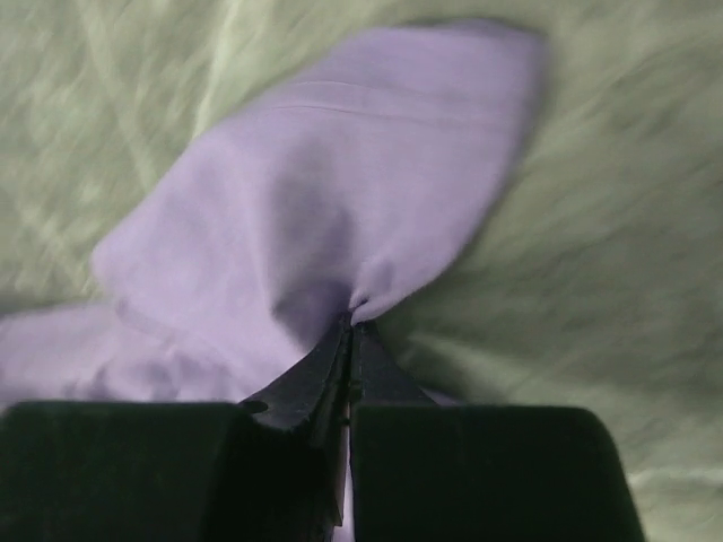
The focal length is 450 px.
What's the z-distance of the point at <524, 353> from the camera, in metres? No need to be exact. 0.13 metres
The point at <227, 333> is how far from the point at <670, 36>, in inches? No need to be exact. 7 inches
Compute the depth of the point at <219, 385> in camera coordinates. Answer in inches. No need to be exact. 9 inches
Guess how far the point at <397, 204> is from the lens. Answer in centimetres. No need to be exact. 13 centimetres
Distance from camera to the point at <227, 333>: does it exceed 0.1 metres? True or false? true
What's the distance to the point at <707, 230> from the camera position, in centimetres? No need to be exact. 9 centimetres
